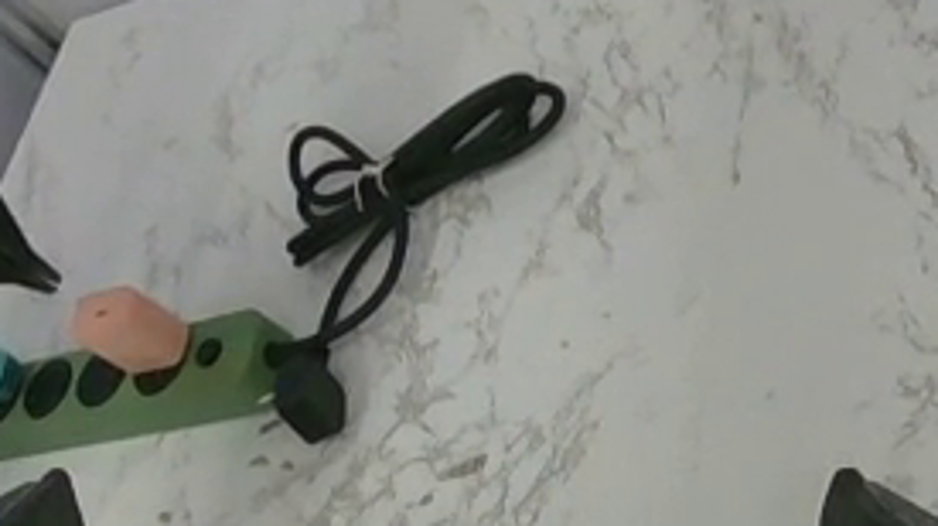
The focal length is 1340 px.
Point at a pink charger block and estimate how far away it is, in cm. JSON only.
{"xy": [121, 326], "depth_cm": 66.0}
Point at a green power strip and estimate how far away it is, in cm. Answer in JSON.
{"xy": [76, 401], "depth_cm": 72.4}
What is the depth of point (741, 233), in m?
0.573
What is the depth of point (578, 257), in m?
0.618
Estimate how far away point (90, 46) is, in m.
1.000
